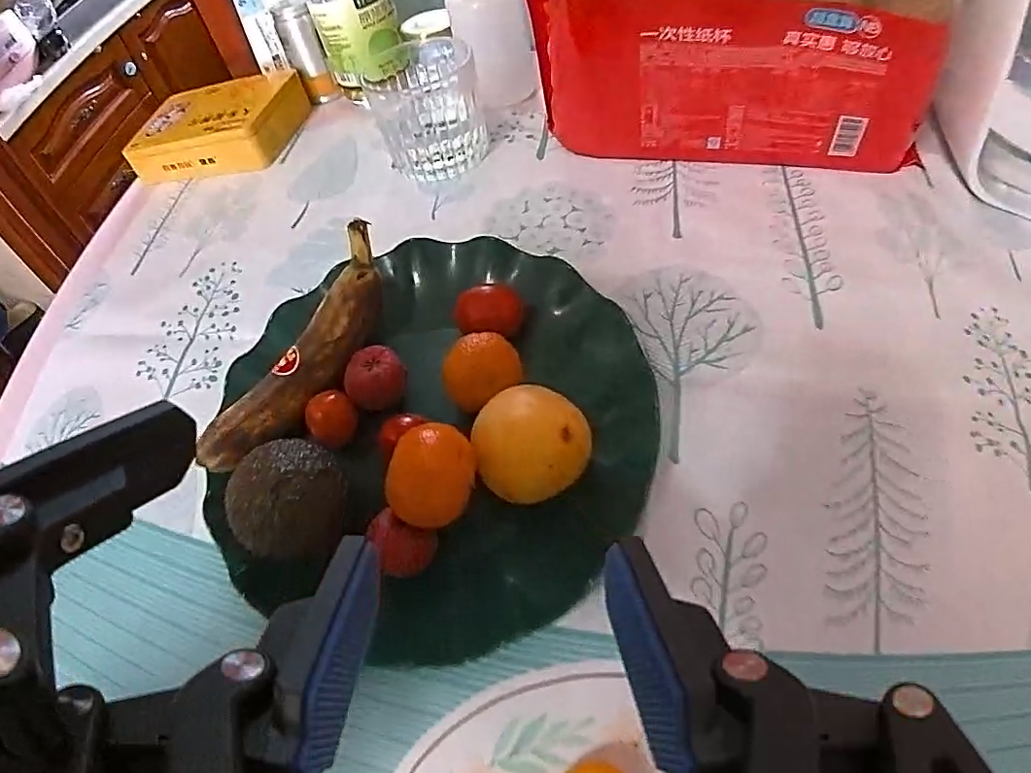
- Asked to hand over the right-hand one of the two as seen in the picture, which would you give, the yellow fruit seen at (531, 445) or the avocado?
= the yellow fruit
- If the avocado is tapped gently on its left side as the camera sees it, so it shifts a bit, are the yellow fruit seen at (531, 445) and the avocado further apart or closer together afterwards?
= closer together
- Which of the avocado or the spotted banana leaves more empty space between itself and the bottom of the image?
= the spotted banana
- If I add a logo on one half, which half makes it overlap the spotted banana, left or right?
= left
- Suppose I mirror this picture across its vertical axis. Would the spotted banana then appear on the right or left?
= right
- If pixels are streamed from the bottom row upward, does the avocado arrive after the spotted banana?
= no
